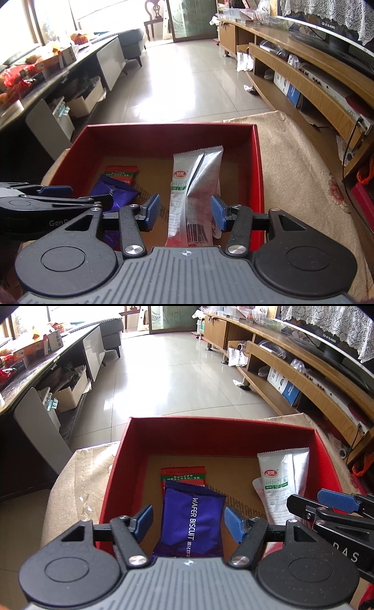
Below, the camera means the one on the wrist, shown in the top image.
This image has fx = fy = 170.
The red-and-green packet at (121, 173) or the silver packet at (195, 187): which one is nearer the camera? the silver packet
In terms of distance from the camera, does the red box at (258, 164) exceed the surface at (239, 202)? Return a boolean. false
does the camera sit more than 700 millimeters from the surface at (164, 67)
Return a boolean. true
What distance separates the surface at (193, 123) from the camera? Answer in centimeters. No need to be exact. approx. 23 centimeters
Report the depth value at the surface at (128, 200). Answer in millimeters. approx. 219 millimeters
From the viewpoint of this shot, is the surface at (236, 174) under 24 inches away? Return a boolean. true
